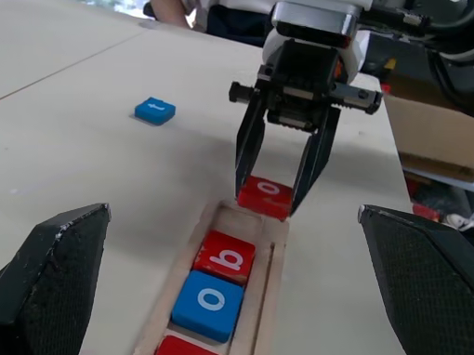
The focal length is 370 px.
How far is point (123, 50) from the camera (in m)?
0.519
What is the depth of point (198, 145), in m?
0.343
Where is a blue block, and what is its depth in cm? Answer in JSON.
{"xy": [208, 301], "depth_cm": 19.8}
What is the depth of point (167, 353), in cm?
17.0
